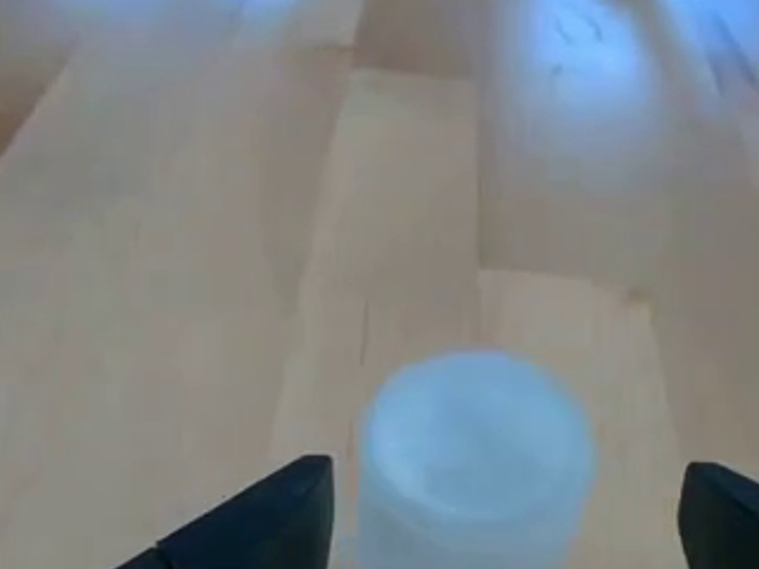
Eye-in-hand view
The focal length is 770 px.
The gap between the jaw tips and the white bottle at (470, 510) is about 1.5 cm.
